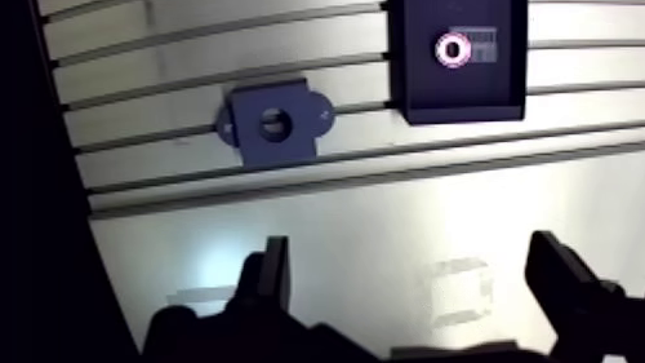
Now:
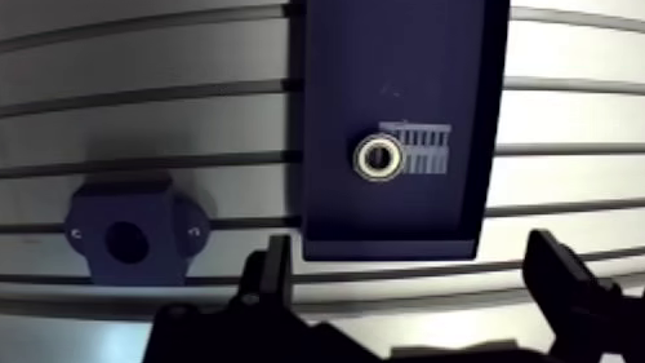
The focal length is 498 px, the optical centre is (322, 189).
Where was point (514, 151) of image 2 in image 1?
[541, 46]
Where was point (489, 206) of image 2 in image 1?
[528, 86]
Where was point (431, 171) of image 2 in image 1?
[486, 60]
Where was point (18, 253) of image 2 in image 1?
[168, 156]
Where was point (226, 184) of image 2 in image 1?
[346, 78]
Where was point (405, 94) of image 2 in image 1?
[465, 8]
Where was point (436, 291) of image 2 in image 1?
[498, 155]
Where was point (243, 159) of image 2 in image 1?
[356, 60]
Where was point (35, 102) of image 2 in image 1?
[191, 30]
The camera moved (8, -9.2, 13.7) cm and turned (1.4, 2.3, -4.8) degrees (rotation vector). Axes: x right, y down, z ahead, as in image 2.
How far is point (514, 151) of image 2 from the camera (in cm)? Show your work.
In image 1: (541, 46)
Lens distortion: too large to triangulate
Depth by eye ~ 34.8 cm
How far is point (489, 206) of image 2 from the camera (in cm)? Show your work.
In image 1: (528, 86)
Lens distortion: too large to triangulate
Depth by eye ~ 36.1 cm
